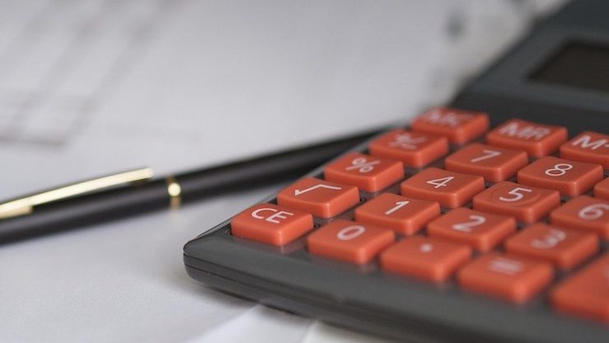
Operator: Let me know the depth of the surface at (x=358, y=102). (Unit: mm) Answer in JSON.
Robot: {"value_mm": 368}
Operator: the depth at the pen clip, in mm? Answer in JSON.
Robot: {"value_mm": 313}
Operator: How far do you reckon the number key @ (x=553, y=245) is from the pen @ (x=123, y=199), in mm? Answer in JSON.
Robot: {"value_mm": 102}
Operator: For this image, determine the depth of the number key @ (x=553, y=245). (Unit: mm) Answer in JSON.
Robot: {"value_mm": 250}
Operator: Distance of the pen barrel @ (x=58, y=217) from the lens, in mm? Answer in JSON.
Robot: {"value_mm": 308}
Operator: Between the key labeled 4 and the surface at (x=485, y=35), which is nearer the lens? Answer in JSON.
Robot: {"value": "key labeled 4"}
Operator: depth of the pen @ (x=123, y=199)
(Unit: mm) Answer in JSON.
Robot: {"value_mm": 314}
Operator: How distant is the key labeled 4 @ (x=442, y=186) from the pen clip @ (x=59, y=194), in mm? Answer in JSON.
Robot: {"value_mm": 85}
